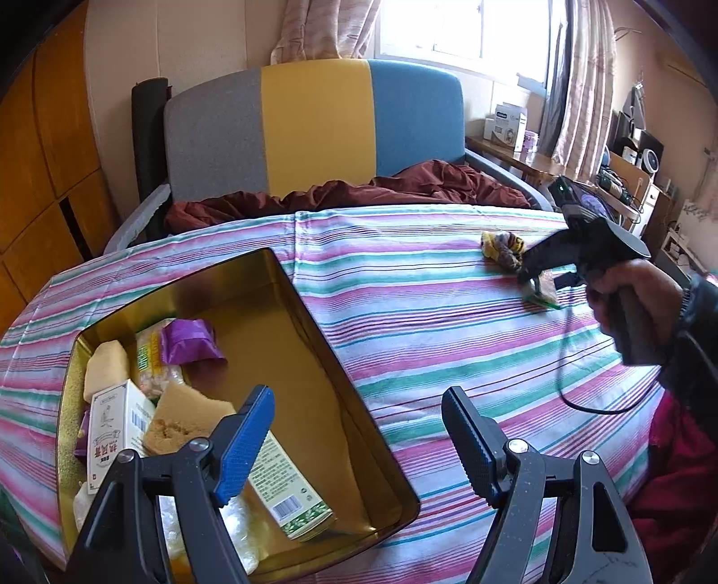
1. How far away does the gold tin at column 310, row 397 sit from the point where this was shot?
~21.9cm
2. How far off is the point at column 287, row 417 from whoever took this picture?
~20.7cm
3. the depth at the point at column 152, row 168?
~73.0cm
